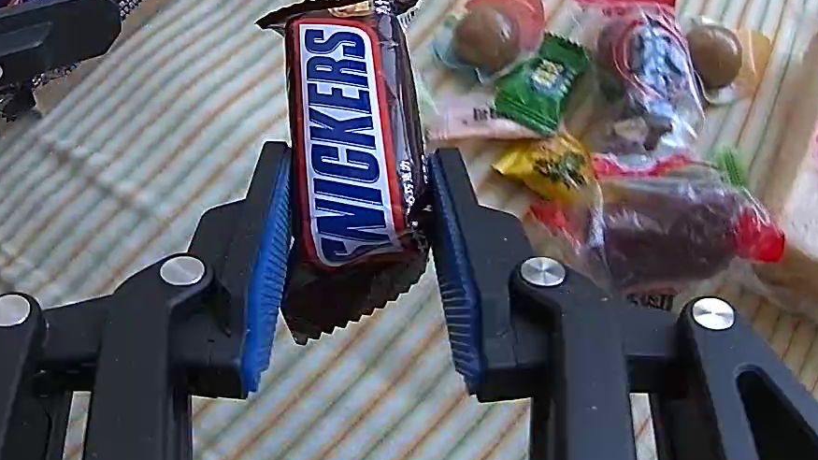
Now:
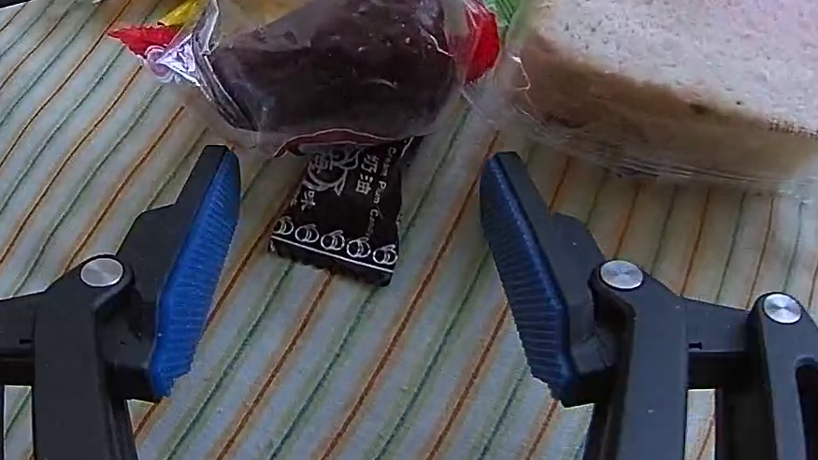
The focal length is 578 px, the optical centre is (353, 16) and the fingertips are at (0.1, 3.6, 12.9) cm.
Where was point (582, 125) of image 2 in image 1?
[784, 286]
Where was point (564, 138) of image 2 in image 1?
[769, 291]
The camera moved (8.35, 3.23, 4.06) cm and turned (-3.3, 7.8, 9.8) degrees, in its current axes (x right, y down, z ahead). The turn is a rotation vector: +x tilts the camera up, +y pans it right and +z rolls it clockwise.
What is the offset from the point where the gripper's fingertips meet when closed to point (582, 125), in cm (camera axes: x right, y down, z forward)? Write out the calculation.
Match in image 1: (784, 286)
Lens distortion: too large to triangulate
Depth by eye ≈ 11.1 cm
Right of the camera ≈ 4.7 cm
Down from the camera ≈ 2.2 cm
From the fingertips = (right, down, depth) - fingertips = (4.7, 2.2, 11.1) - (0.1, 3.6, 12.9) = (4.6, -1.4, -1.8) cm
Between the fingers? no
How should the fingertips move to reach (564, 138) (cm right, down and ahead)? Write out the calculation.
Match in image 1: (769, 291)
Lens distortion: too large to triangulate
Depth by eye ≈ 11.4 cm
Right of the camera ≈ 4.4 cm
Down from the camera ≈ 2.6 cm
From the fingertips = (right, down, depth) - fingertips = (4.4, 2.6, 11.4) - (0.1, 3.6, 12.9) = (4.3, -1.0, -1.5) cm
Between the fingers? maybe
